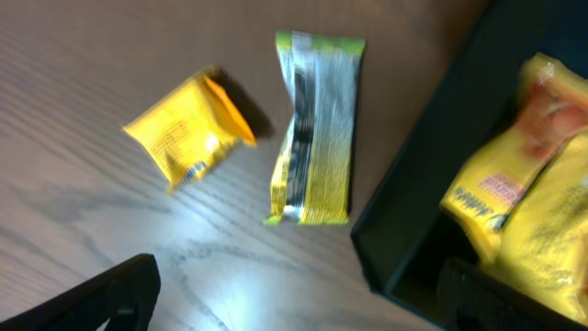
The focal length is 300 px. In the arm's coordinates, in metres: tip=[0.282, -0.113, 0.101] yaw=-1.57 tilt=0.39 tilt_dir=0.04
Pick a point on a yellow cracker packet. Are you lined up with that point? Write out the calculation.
Yellow cracker packet: at (542, 258)
Going straight down, the gripper lands at: (297, 209)
Gap right in the picture ≈ 0.141 m
Gap up in the picture ≈ -0.023 m
Picture right, in the arm's axes = (cos(yaw), sin(yaw)) = (cos(-1.57), sin(-1.57)) = (0.001, -1.000)
Picture up, in the arm's axes = (-sin(yaw), cos(yaw)) = (1.000, 0.001)
Move = gap right · picture right + gap up · picture up = 0.141 · (0.001, -1.000) + (-0.023) · (1.000, 0.001) = (-0.023, -0.141) m
Goal = tip + move = (0.282, -0.113) + (-0.023, -0.141) = (0.259, -0.254) m
Distance to move = √((-0.023)² + (-0.141)²) = 0.143 m
Lined up (within 0.02 m)? 0.143 ≥ 0.02, so no
